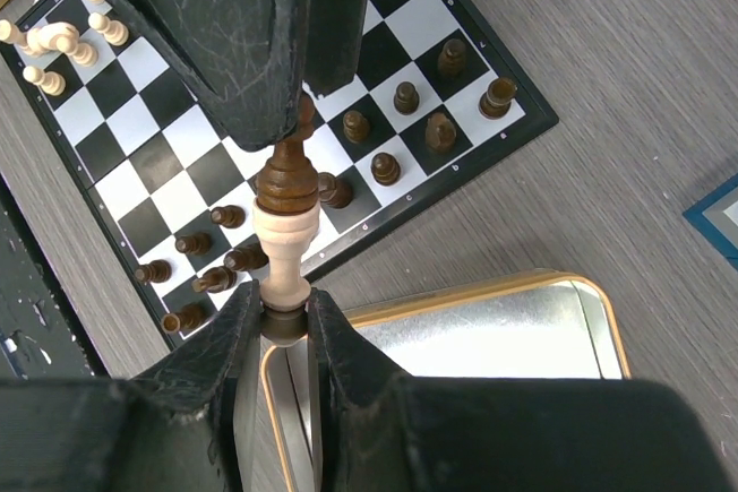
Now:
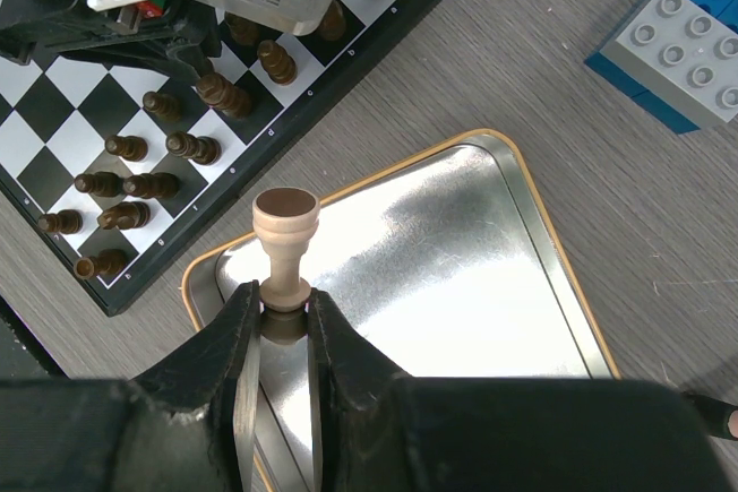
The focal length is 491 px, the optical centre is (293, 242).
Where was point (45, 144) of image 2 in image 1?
[150, 195]
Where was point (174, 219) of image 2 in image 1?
hidden
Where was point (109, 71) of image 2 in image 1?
[221, 141]
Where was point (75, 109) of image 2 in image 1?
[183, 169]
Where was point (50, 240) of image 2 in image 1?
[138, 283]
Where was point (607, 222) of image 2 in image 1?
[681, 372]
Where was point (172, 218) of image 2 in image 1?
hidden
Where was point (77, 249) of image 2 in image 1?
[162, 297]
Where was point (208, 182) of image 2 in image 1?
hidden
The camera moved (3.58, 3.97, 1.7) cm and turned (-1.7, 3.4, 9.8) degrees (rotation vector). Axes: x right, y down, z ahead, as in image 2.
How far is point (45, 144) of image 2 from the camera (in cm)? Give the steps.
Match in image 1: (150, 195)
Lens distortion: small
Corrected for the turn = (150, 195) rotated by (1.7, -3.4, -9.8) degrees = (110, 207)
Parallax in x = 110 - 45 = 65 px
Pixels from centre = 110 - 293 = -183 px
Depth = (focal length × move right - pixels from centre × move ahead) / parallax = (491 × 3.58 - (-183) × 1.7) / 65 = (1757.78 - (-311.1)) / 65 = 2068.88 / 65 = 31.8 cm
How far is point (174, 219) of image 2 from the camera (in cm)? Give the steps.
Match in image 1: hidden, so can't triangulate
Depth ≈ 30.0 cm
